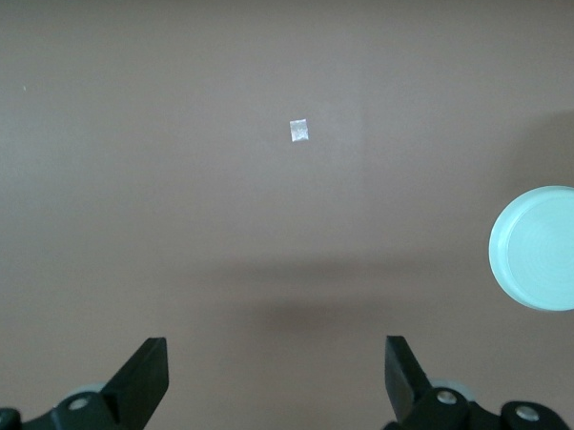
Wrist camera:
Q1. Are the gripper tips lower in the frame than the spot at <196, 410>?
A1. No.

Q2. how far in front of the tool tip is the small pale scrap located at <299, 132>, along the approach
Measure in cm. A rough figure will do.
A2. 38cm forward.

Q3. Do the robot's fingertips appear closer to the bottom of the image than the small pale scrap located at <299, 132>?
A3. Yes.

